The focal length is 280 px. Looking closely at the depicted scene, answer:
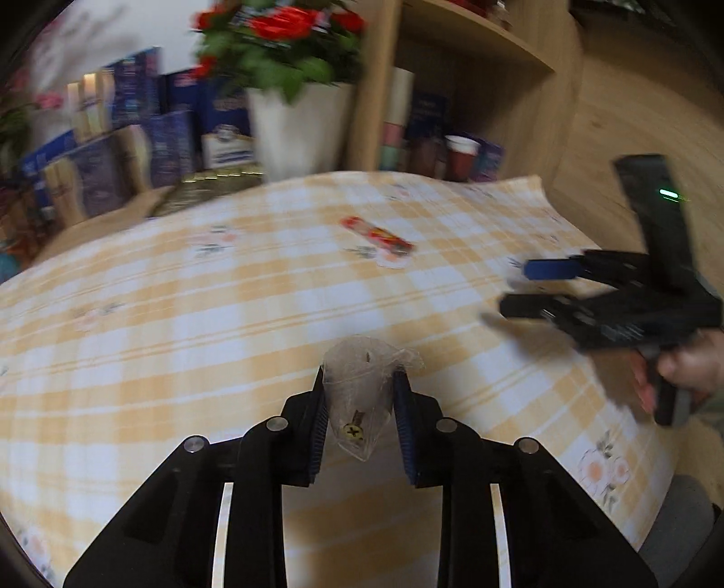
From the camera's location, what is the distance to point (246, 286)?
0.22 metres

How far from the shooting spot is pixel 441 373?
182mm

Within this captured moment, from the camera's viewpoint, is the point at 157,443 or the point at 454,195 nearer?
the point at 157,443

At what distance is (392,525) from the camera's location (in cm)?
10.7

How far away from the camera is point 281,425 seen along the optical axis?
0.233ft

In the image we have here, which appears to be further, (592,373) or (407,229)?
(407,229)

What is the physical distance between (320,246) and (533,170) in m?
0.59

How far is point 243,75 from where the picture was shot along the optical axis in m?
0.25

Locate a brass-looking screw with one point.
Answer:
[352, 431]

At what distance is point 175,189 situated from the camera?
443 mm

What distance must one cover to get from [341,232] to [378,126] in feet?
0.68

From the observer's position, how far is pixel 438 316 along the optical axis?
22.2cm

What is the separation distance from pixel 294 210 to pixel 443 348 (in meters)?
0.25

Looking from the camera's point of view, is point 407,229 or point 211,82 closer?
point 407,229

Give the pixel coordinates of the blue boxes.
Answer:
[136, 136]

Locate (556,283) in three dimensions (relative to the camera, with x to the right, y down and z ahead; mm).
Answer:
(243, -22, 283)

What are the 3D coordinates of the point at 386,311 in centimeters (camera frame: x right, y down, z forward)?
(2.1, 0.9, 21.9)

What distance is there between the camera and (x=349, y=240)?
0.953 ft

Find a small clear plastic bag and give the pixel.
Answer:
(362, 389)

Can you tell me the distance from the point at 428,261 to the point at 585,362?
0.635 feet
